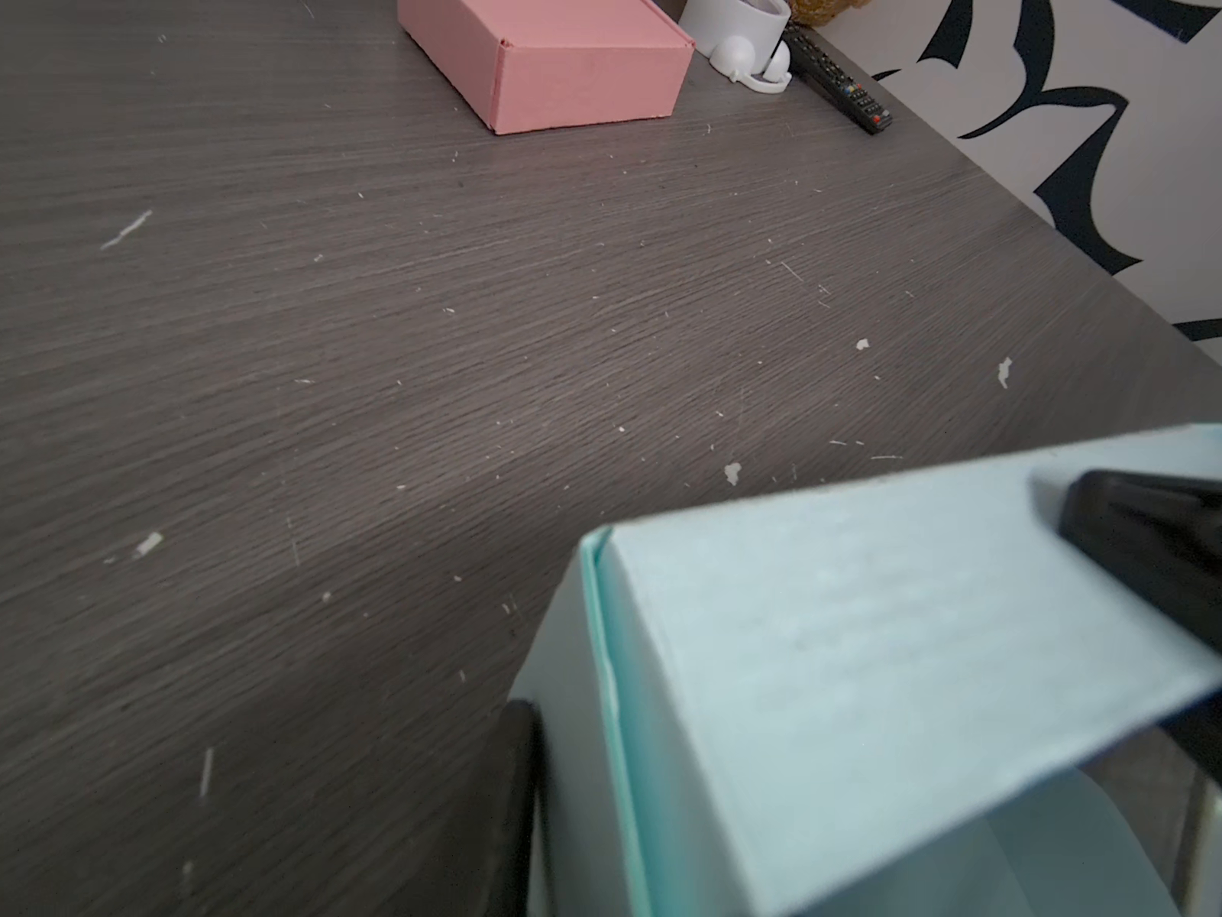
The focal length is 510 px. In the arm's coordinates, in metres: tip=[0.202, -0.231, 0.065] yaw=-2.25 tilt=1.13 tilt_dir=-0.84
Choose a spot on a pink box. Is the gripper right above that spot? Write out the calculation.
Pink box: pixel (543, 62)
Where the gripper would land: (580, 731)
Gap right in the image ≈ -0.017 m
Gap up in the image ≈ 0.293 m
Image right, in the arm's axes = (cos(yaw), sin(yaw)) = (cos(-2.25), sin(-2.25)) = (-0.628, -0.778)
Image up, in the arm's axes = (-sin(yaw), cos(yaw)) = (0.778, -0.628)
Move = gap right * image right + gap up * image up = -0.017 * (-0.628, -0.778) + 0.293 * (0.778, -0.628) = (0.239, -0.171) m
Goal = tip + move = (0.202, -0.231) + (0.239, -0.171) = (0.441, -0.402) m
Length of the move = sqrt(0.239^2 + (-0.171)^2) = 0.294 m
Lined up (within 0.02 m)? 0.294 >= 0.02, so no
